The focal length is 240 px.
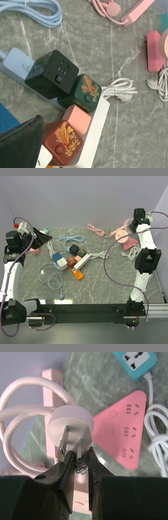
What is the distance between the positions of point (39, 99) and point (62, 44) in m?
0.143

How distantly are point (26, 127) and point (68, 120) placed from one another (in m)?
0.287

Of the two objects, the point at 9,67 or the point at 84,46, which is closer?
the point at 9,67

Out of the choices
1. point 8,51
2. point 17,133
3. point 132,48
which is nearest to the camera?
point 17,133

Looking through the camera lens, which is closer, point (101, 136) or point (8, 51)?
point (8, 51)

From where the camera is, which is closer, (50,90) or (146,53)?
(50,90)

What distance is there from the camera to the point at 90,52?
601mm

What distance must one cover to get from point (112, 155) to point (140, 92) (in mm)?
229

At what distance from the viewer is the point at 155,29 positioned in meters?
0.859

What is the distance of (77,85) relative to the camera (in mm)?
433

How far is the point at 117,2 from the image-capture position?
0.737 meters

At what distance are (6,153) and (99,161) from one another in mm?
453

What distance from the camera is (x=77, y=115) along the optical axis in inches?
16.83

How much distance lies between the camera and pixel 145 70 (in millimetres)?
747

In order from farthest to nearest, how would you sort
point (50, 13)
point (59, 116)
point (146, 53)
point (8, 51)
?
point (146, 53) → point (50, 13) → point (59, 116) → point (8, 51)

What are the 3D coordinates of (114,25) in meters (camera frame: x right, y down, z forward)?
(0.089, -0.171, 0.695)

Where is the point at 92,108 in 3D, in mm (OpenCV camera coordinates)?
(18, 46, 442)

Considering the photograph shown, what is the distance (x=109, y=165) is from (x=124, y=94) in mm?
177

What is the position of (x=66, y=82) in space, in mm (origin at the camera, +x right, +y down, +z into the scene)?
(-29, -3, 415)

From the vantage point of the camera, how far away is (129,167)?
59.0 cm

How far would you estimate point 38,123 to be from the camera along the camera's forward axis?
0.149 metres

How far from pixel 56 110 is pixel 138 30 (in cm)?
43.8

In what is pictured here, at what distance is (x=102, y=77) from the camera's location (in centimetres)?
60.5
